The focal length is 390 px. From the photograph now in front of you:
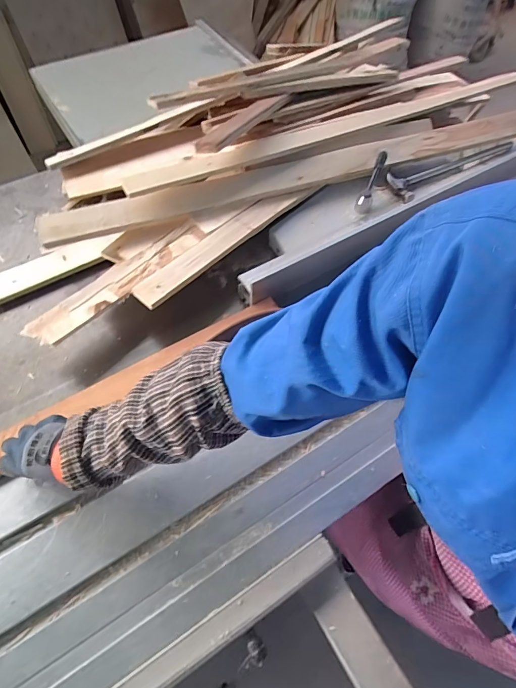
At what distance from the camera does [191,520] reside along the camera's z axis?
1.871 feet

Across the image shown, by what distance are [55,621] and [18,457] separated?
213 millimetres

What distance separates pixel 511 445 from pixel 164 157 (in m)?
0.863

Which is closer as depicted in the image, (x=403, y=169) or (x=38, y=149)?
(x=403, y=169)

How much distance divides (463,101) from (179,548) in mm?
1226

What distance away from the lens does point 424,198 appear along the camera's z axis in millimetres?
822

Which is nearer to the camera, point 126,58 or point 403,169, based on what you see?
point 403,169

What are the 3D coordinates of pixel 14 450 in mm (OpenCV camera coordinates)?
(-317, 138, 513)

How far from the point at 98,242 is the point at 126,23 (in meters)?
1.733

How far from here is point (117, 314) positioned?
0.740 metres

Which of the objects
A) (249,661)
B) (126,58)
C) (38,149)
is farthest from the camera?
(38,149)

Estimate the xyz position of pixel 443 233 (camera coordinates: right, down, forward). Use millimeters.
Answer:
(98, -59, 210)

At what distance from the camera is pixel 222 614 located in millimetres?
506

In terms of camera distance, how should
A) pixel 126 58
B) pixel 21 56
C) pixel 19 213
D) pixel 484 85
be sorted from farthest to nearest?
1. pixel 21 56
2. pixel 126 58
3. pixel 484 85
4. pixel 19 213

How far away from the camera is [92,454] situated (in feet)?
1.516

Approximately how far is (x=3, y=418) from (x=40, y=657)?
33.3 cm

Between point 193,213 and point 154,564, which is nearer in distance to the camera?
point 154,564

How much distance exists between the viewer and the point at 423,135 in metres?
0.913

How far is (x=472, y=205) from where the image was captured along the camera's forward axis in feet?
0.661

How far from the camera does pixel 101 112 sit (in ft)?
4.096

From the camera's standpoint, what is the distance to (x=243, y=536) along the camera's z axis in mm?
553

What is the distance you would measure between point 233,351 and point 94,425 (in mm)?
226

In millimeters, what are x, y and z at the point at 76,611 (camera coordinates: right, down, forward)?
(-234, 345, 508)
